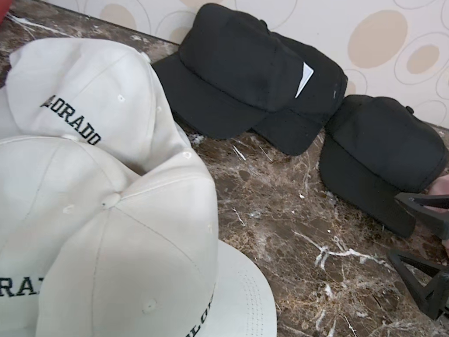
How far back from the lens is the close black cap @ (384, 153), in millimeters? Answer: 463 millimeters
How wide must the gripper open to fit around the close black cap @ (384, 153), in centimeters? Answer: 18.2 centimeters
